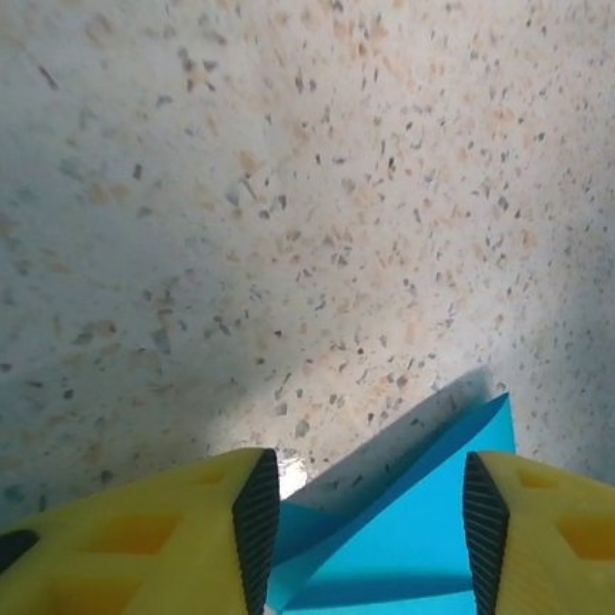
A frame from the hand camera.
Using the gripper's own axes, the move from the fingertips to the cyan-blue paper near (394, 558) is 0.2 inches to the right, 1.4 inches down and 0.4 inches forward.
